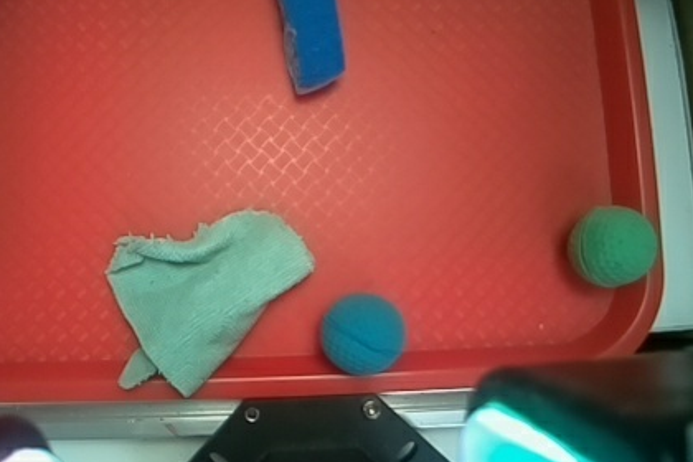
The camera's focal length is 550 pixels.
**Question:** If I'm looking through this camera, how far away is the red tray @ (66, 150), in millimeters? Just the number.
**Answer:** 288

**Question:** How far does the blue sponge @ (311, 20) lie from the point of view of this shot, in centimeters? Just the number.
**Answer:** 27.3

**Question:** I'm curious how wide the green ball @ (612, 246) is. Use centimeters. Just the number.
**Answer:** 4.4

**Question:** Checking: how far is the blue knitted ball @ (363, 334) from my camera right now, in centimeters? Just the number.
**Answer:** 26.5

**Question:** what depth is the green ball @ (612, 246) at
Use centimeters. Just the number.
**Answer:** 26.8

